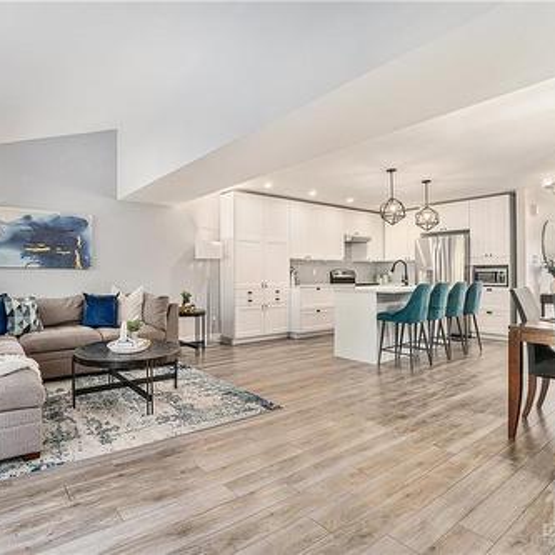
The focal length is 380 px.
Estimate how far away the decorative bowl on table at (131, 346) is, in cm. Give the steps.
Endpoints: (106, 346), (150, 344)
Physical span ≈ 36.5 cm
Span in the image = sqrt((150 - 106)^2 + (346 - 344)^2) = 44 px
Depth = focal length * physical span / span in the image = 380 * 36.5 / 44 = 315.2 cm
